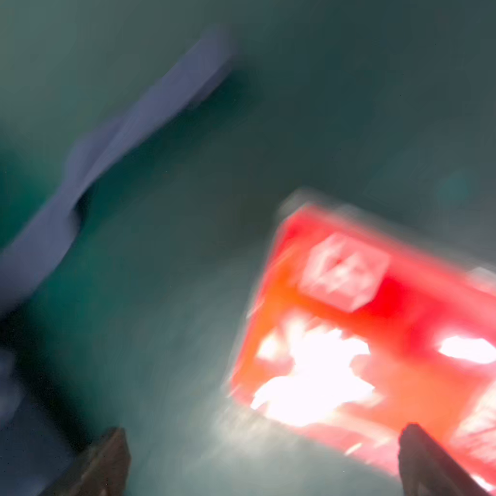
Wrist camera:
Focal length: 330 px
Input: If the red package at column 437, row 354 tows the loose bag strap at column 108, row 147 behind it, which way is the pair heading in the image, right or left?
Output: Right
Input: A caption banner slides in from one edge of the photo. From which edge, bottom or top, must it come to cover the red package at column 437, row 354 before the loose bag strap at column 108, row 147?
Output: Bottom
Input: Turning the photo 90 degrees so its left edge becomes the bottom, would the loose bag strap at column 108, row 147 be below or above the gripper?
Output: Below
